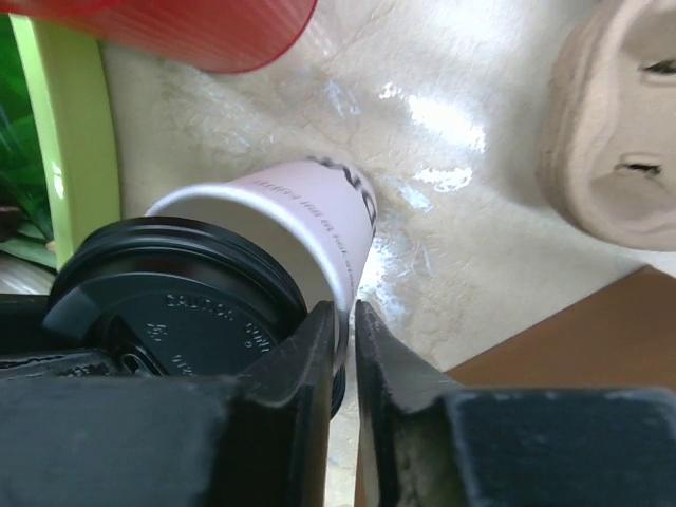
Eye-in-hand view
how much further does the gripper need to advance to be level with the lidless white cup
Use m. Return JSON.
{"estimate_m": 0.019}

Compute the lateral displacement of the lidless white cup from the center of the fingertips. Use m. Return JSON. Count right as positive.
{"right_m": -0.011}

